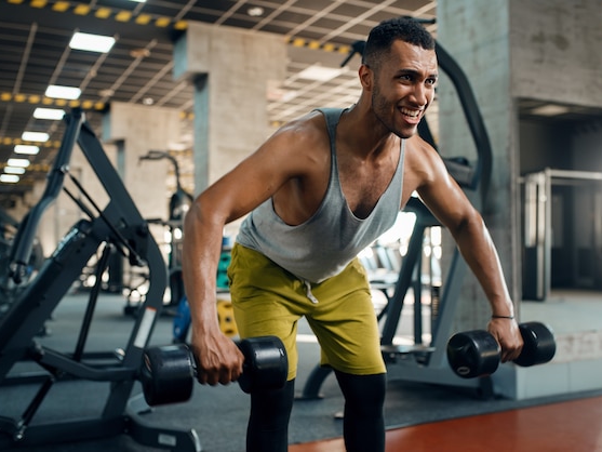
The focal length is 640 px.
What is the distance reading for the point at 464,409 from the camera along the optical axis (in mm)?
3071

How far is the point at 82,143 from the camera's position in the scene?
8.98 feet

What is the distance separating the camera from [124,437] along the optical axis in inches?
103

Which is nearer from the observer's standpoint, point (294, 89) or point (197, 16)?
point (197, 16)

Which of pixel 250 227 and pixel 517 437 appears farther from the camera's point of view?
pixel 517 437

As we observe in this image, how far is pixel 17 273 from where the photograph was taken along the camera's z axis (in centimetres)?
235

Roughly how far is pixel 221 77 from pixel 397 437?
6.13m

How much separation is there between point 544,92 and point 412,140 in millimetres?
2146

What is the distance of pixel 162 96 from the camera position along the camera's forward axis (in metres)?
11.0

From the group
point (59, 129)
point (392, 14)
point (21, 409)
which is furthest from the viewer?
point (59, 129)

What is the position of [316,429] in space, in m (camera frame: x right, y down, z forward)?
(0.06, 0.86, 2.72)

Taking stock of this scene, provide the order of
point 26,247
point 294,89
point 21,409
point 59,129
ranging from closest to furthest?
point 26,247, point 21,409, point 294,89, point 59,129

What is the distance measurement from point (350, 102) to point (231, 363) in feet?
35.1

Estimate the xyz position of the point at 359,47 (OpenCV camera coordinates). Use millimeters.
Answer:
(266, -814, 2922)

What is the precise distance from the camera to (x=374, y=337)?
1.65 m

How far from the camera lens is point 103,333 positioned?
615 centimetres

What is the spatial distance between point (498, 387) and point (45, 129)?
12.2 meters

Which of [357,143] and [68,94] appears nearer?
[357,143]

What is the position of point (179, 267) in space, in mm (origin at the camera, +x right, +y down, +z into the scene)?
(-1129, 388, 5978)

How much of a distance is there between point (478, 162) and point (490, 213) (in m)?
0.30

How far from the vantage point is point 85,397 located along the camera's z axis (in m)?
3.48

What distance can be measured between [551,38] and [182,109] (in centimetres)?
918

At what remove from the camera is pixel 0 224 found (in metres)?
7.00
